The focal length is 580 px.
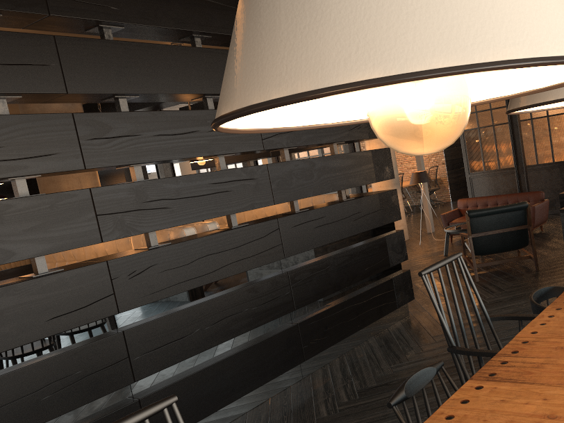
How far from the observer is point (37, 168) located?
10.5 feet

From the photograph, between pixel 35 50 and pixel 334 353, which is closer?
pixel 35 50

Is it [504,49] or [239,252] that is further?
[239,252]

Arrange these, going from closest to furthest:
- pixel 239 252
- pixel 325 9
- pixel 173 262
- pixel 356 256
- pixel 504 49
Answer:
pixel 504 49 < pixel 325 9 < pixel 173 262 < pixel 239 252 < pixel 356 256

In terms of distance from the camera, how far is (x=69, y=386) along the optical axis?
3.22 m

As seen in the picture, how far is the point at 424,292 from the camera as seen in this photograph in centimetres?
608

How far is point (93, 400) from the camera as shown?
10.8 ft

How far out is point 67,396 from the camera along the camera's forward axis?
126 inches

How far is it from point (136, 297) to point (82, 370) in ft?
1.45

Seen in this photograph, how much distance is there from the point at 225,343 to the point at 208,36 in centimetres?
199

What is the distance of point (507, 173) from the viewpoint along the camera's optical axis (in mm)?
10158

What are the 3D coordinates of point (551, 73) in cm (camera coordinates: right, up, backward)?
(28, 15, -57)

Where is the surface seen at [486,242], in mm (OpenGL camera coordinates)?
(2214, -343, -6064)

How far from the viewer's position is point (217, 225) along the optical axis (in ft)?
14.0

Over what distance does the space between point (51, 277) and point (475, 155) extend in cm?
885

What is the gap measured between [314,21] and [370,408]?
3.45 metres

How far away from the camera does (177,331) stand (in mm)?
3638

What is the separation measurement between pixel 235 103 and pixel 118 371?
3181 millimetres

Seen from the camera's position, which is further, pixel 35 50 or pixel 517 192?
pixel 517 192

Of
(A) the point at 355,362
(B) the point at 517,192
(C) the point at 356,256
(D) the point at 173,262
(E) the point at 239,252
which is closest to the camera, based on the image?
(D) the point at 173,262

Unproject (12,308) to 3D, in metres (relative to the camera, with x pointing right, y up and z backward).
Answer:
(-1.18, -0.45, -3.09)

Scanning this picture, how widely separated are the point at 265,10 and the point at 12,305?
295 centimetres

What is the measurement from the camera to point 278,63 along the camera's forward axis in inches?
16.2
